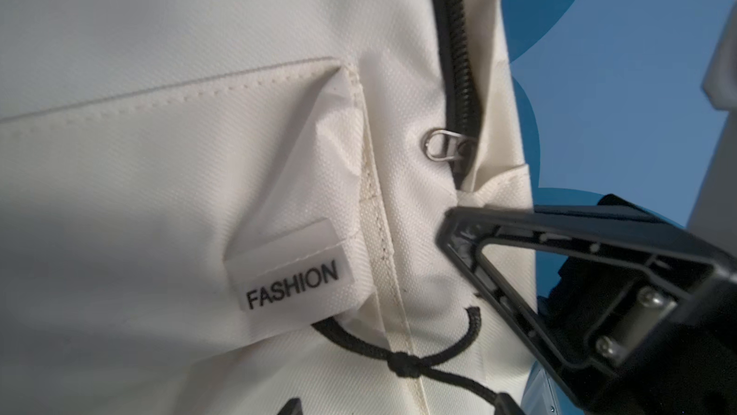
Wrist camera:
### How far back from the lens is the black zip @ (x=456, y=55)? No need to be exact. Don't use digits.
Four inches

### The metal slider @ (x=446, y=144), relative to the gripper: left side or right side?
Right

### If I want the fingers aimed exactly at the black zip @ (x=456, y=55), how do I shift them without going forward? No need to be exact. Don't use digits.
Right: one inch; up: three inches

